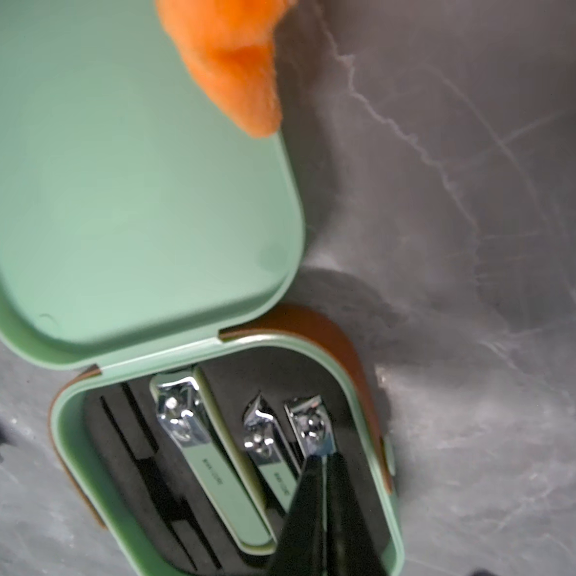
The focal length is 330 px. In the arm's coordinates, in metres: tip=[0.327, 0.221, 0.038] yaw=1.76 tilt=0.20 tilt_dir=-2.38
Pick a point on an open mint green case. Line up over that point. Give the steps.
Open mint green case: at (160, 352)
Spot straight below the gripper: (313, 439)
Offset right in the image: about -0.047 m
Offset up in the image: about 0.029 m
Image right, in the arm's axes = (cos(yaw), sin(yaw)) = (cos(1.76), sin(1.76)) = (-0.188, 0.982)
Image up, in the arm's axes = (-sin(yaw), cos(yaw)) = (-0.982, -0.188)
Move = offset right * image right + offset up * image up = -0.047 * (-0.188, 0.982) + 0.029 * (-0.982, -0.188) = (-0.020, -0.052) m
New position = tip + move = (0.327, 0.221) + (-0.020, -0.052) = (0.307, 0.169) m
Distance to move = sqrt((-0.020)^2 + (-0.052)^2) = 0.056 m
Already lined up (within 0.02 m)? 0.056 >= 0.02, so no
